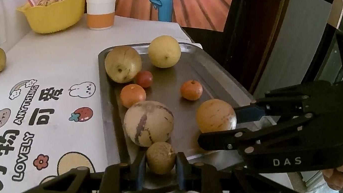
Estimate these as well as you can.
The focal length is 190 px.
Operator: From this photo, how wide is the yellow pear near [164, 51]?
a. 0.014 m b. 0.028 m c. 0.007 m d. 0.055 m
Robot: d
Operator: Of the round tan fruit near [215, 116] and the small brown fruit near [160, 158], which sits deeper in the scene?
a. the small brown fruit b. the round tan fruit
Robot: b
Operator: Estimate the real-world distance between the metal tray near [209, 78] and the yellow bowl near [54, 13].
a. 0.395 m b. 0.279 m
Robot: a
